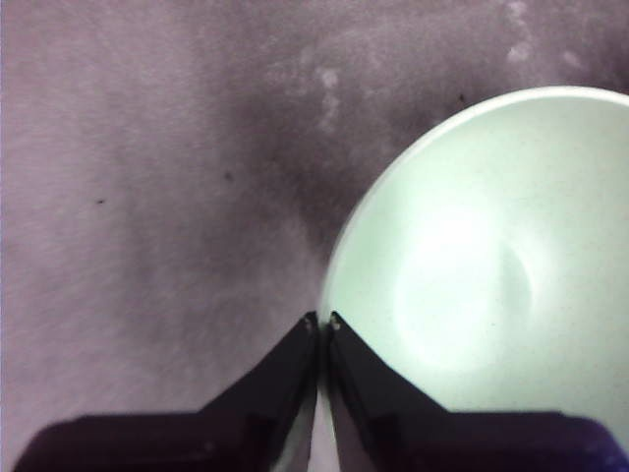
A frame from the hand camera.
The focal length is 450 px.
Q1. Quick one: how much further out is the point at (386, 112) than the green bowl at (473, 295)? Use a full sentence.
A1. With the green bowl at (473, 295) set to zero depth, the point at (386, 112) sits at 4 inches.

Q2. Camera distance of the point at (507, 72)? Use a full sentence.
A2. The point at (507, 72) sits 11 inches from the camera.

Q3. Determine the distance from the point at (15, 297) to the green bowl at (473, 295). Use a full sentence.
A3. In the real scene, the point at (15, 297) and the green bowl at (473, 295) are separated by 10 inches, point to point.

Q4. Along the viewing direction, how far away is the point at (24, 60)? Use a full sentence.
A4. The z-distance from the camera to the point at (24, 60) is 11 inches.

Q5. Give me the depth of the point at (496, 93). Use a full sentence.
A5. The camera is separated from the point at (496, 93) by 11 inches.

